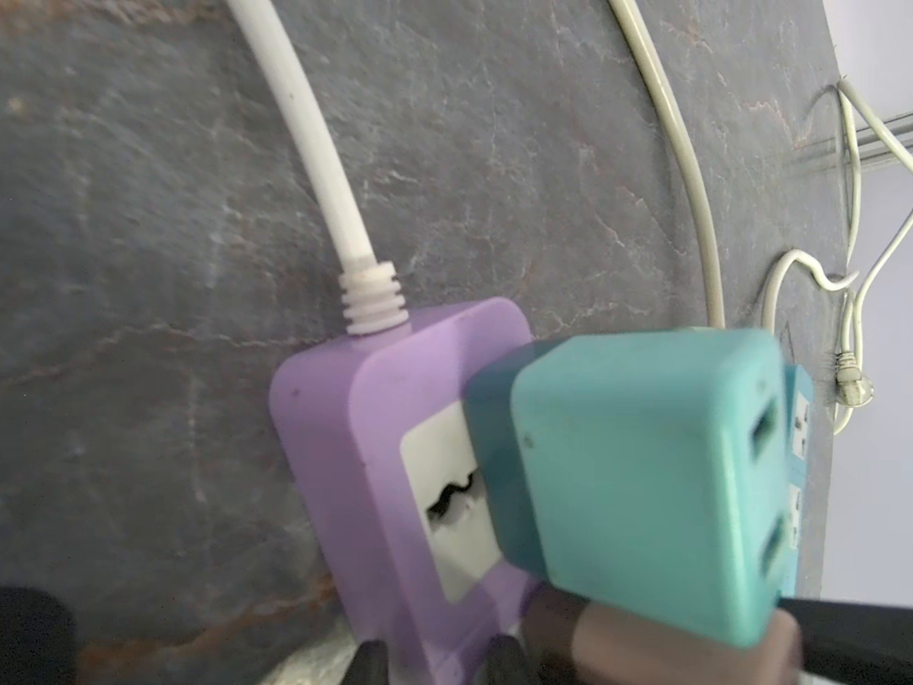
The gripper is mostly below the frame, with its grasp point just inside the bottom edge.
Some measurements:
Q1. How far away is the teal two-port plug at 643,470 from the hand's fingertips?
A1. 2.4 in

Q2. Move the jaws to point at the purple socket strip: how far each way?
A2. 0.4 in to the left, 2.0 in up

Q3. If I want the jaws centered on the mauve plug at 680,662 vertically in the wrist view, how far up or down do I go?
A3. 0.6 in up

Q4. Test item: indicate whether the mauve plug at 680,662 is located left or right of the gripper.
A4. Right

